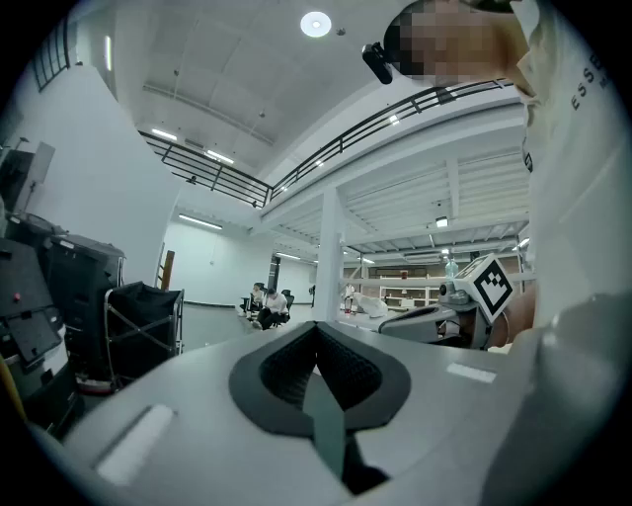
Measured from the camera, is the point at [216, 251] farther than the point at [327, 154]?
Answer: yes
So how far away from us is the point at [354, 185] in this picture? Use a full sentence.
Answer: The photo places the point at [354, 185] at a depth of 6.3 ft.
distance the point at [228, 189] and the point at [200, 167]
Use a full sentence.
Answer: The distance of the point at [228, 189] from the point at [200, 167] is about 3.0 ft.
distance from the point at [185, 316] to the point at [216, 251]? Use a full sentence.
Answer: From the point at [185, 316] to the point at [216, 251] it is 6.9 ft.
